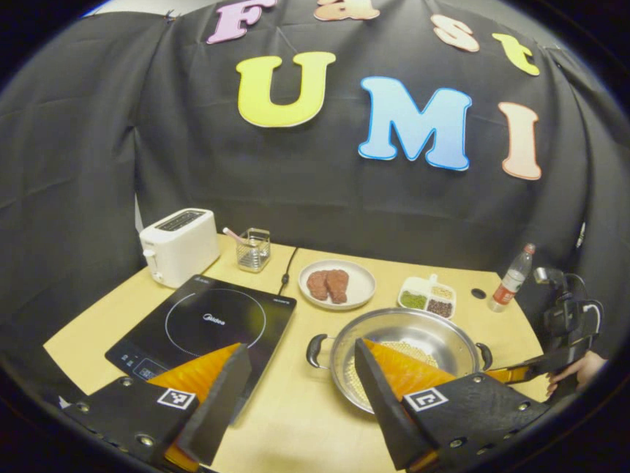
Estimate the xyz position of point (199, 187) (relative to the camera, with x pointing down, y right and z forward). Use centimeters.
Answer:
(-23.2, -48.0, 86.9)

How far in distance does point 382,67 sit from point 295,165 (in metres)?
0.488

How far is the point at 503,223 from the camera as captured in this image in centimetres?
66.9

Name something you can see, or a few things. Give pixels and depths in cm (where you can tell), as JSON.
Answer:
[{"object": "steel pot", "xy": [415, 327], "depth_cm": 45.3}, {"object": "glass cup", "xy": [254, 249]}, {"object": "black induction cooktop", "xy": [205, 322], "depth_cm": 40.2}, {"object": "white toaster", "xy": [178, 246], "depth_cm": 53.1}]

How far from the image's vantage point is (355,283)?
647 millimetres

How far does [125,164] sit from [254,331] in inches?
37.35

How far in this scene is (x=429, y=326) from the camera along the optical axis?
44.2cm

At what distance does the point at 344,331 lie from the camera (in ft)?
1.344

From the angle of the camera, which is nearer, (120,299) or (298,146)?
(120,299)

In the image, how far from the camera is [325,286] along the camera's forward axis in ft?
1.995

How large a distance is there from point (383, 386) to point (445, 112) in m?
0.798

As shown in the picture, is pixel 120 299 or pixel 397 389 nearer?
pixel 397 389

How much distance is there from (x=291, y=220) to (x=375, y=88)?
0.600 m

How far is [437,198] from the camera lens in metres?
0.699

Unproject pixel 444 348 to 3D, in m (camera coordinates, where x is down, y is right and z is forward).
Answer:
(0.272, 0.279, 0.391)

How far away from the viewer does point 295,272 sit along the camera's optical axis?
700 millimetres

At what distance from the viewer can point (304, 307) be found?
55.4 cm
